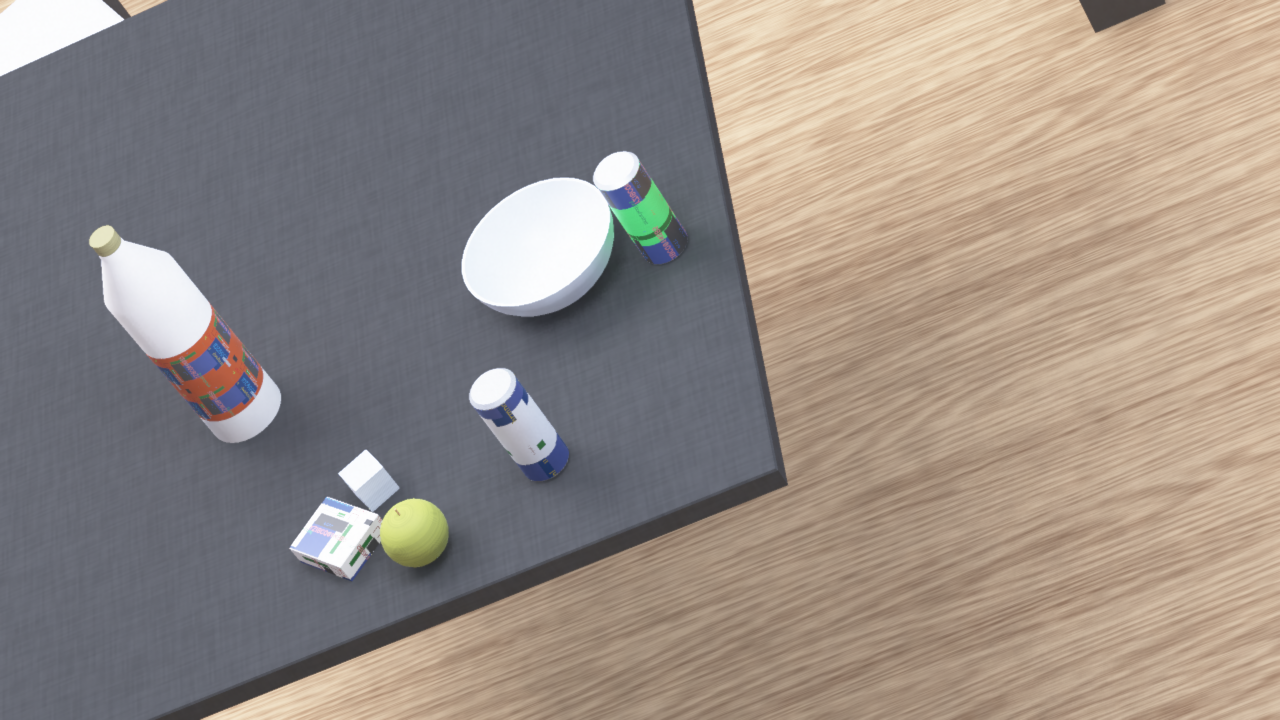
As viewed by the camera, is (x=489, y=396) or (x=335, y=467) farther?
(x=335, y=467)

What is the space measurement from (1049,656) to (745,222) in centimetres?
96.1

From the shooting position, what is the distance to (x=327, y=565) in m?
3.785

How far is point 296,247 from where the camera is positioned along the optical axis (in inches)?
163.93

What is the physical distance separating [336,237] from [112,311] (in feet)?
1.221

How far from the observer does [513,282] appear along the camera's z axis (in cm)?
395.1

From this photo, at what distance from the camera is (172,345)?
3.877 metres

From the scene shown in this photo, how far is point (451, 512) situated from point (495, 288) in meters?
0.287

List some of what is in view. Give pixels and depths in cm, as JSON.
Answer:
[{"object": "can", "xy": [640, 208], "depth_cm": 381.2}, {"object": "bowl", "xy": [540, 248], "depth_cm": 396.9}]

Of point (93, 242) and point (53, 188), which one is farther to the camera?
point (53, 188)

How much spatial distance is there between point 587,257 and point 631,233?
0.101 m

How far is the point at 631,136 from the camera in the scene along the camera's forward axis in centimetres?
403.1

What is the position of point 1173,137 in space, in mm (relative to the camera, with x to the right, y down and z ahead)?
(713, -297, 4812)

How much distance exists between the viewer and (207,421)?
156.75 inches

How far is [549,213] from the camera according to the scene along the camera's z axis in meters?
3.967

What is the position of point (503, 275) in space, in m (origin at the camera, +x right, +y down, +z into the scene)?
(-0.150, -0.093, 3.954)

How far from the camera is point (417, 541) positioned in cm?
370.5
